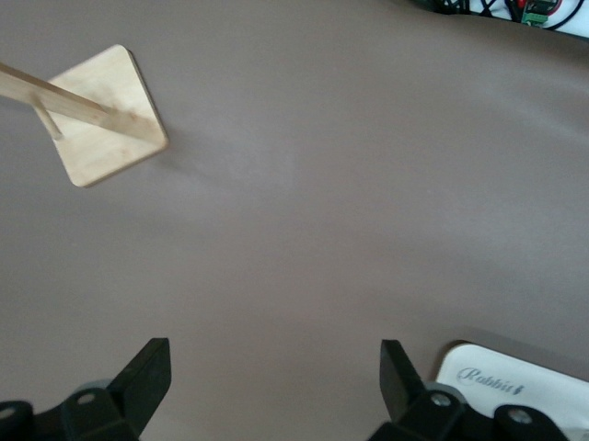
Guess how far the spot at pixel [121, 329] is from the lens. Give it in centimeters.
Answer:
Looks like 54.6 cm.
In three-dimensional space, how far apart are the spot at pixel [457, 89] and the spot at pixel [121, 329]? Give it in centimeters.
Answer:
Looks like 60.1 cm.
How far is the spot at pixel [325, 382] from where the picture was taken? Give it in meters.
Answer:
About 0.518 m from the camera.
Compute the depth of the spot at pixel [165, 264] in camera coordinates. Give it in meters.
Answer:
I'd say 0.533 m.
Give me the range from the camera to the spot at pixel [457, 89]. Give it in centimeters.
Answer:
The depth is 47.6 cm.
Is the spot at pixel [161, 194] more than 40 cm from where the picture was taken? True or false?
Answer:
true
